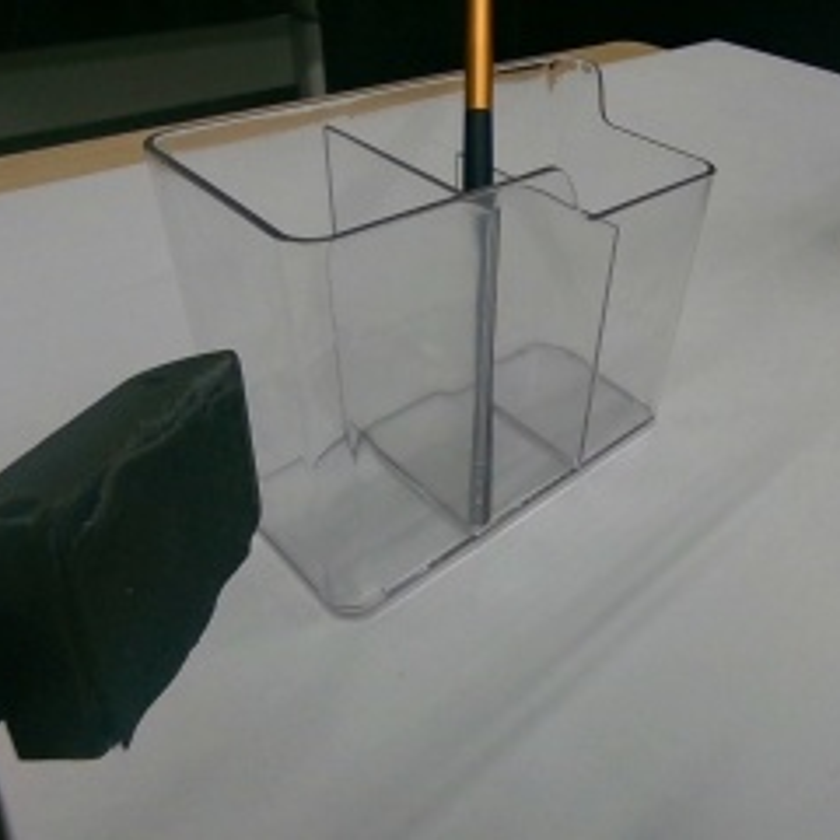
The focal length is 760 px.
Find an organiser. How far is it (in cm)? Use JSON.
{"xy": [446, 320], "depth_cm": 15.3}
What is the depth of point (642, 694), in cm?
17.5
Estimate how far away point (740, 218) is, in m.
0.391
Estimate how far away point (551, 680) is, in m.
0.177
